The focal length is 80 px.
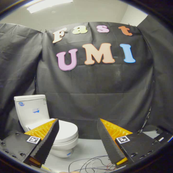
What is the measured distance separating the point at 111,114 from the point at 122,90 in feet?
1.15

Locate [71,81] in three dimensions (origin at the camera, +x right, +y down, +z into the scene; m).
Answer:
(-0.184, -0.066, 0.941)

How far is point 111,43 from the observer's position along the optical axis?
0.83m

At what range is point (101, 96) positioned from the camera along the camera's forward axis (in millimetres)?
888

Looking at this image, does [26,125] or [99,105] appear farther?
[99,105]

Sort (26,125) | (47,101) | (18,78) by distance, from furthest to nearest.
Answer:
(47,101) → (18,78) → (26,125)

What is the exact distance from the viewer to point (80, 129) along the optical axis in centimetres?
91.4

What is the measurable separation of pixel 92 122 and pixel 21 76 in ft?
3.69

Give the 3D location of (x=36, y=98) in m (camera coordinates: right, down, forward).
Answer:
(-0.506, 0.132, 0.671)

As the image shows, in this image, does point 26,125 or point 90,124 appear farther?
point 90,124

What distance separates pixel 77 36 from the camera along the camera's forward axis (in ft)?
2.89

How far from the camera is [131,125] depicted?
0.80m

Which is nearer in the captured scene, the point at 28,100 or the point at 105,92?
the point at 28,100

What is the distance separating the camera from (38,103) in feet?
2.26

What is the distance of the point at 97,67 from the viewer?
87.1cm

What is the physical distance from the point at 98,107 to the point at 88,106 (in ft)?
0.39

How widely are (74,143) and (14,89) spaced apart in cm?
91.3

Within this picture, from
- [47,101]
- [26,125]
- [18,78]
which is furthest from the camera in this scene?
[47,101]

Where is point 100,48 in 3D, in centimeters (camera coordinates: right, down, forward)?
(17.5, -52.9, 84.3)

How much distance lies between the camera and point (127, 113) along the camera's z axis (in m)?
0.82

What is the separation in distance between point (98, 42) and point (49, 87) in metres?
0.92

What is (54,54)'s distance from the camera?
976 millimetres

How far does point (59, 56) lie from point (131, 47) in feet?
3.18
